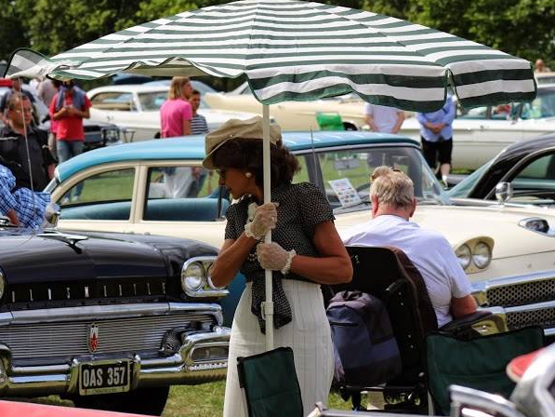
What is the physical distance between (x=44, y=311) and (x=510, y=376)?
4.10 m

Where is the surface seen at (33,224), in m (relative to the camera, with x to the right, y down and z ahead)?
(-1.54, 0.10, 8.43)

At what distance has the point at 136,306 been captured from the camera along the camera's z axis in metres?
6.70

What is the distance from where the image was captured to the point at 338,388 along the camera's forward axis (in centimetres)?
692

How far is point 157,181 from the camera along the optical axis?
8884mm

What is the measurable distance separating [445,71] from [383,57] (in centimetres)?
24

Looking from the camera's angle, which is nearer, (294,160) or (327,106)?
(294,160)

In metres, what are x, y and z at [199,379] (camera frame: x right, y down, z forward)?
(-0.40, 0.88, 6.87)

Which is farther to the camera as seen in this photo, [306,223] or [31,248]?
[31,248]

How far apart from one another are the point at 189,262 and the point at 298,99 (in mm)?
2266

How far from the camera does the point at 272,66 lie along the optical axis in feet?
16.3

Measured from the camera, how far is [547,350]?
2588mm

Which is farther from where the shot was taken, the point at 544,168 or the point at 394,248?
the point at 544,168

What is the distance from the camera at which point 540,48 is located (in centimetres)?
4260

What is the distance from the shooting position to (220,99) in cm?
2598

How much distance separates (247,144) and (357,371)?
1.36m

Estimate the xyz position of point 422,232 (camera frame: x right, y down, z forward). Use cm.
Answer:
(72, 12, 665)

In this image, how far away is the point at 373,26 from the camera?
5.54 metres

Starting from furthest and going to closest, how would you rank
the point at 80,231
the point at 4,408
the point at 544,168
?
the point at 544,168 > the point at 80,231 > the point at 4,408

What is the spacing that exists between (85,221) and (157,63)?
13.3 ft

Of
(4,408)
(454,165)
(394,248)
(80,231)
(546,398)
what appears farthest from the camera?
(454,165)

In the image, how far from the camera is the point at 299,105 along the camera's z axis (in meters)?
23.1

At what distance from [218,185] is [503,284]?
211 centimetres
